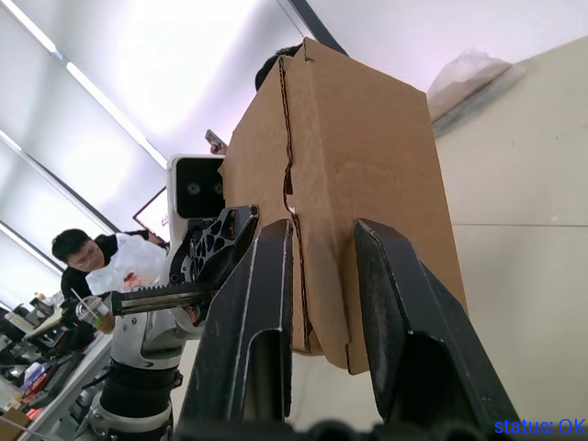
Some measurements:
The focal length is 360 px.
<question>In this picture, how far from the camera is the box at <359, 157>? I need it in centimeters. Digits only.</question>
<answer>11.3</answer>
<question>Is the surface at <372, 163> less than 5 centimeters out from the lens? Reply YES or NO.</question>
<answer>NO</answer>
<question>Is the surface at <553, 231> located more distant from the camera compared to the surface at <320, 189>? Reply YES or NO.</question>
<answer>YES</answer>
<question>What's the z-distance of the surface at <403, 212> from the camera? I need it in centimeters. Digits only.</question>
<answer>11.9</answer>
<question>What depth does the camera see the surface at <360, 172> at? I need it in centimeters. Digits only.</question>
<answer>11.1</answer>
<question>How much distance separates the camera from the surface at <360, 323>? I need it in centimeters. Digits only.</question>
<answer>9.6</answer>
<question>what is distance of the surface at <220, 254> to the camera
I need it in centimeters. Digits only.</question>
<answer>15.5</answer>
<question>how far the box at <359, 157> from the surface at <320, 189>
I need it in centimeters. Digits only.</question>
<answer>1.8</answer>
